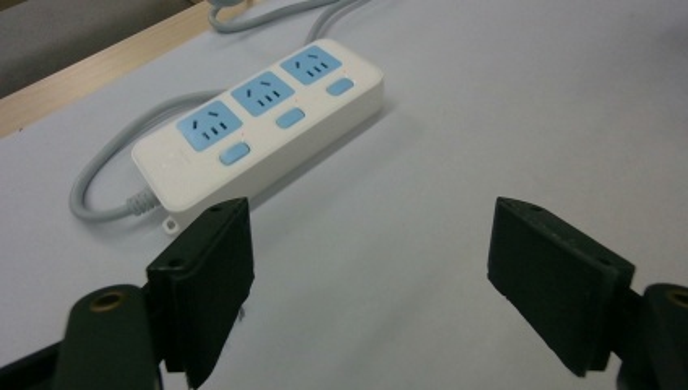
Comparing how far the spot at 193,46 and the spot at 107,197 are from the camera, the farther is the spot at 193,46.
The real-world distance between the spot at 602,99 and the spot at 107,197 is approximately 36 cm.
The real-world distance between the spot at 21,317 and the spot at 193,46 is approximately 25 cm.
